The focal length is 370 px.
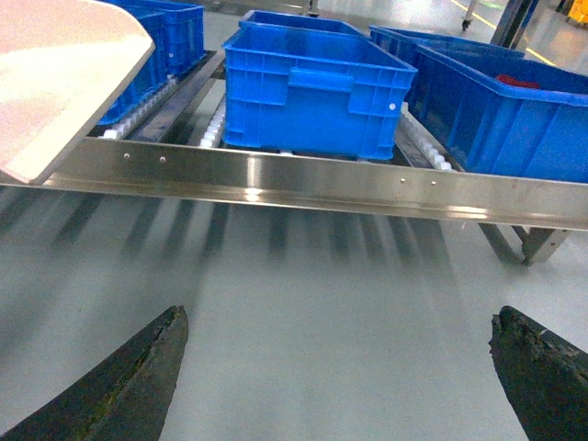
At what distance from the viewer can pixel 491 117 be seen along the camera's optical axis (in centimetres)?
65.3

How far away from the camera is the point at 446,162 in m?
0.728

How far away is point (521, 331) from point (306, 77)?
1.896ft

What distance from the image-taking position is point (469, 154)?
70.4cm

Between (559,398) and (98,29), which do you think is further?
(98,29)

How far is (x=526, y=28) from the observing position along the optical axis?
1.176m

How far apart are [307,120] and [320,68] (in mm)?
91

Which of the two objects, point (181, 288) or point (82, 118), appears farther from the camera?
point (181, 288)

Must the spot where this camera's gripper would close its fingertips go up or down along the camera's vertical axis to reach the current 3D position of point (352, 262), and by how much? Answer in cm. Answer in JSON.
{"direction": "down", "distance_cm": 6.8}

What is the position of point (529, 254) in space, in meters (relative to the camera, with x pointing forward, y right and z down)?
(1.033, 0.651, 0.075)

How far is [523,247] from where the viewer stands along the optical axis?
3.484 ft

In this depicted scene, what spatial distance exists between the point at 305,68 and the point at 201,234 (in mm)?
538

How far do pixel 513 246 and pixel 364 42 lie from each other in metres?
0.726

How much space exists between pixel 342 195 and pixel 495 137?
0.962ft

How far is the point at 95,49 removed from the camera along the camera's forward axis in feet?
1.091

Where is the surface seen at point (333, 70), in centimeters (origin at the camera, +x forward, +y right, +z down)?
(60.3, 5.8, -25.8)

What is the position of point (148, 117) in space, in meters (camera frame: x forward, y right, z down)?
(0.848, -0.346, -0.255)

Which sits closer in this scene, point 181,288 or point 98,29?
point 98,29

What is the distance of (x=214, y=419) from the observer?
2.123ft

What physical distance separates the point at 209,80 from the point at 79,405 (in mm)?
1099

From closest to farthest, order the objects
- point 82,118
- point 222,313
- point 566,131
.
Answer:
point 82,118, point 566,131, point 222,313

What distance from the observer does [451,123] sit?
78.6 cm

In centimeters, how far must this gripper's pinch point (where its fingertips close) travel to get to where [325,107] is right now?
58.8

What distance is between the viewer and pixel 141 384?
76 millimetres

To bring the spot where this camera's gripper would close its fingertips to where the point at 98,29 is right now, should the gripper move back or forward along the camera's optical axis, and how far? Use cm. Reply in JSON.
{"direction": "forward", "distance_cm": 23.7}

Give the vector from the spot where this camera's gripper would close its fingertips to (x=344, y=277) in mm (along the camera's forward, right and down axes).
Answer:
(823, 104, 104)

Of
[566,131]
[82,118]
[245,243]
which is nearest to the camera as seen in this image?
[82,118]
